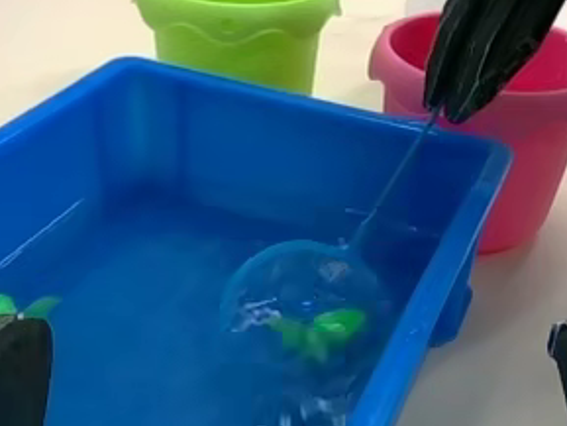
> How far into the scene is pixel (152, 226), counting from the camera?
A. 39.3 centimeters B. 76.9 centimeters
A.
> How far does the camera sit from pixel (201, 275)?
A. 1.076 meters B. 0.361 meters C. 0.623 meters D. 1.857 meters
B.
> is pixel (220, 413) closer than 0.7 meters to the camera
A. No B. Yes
B.
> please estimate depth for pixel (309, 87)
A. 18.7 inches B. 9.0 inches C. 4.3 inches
A.
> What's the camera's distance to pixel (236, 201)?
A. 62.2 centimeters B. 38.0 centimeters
B.
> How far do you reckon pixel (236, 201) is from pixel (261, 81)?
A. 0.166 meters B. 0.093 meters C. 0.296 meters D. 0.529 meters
B.
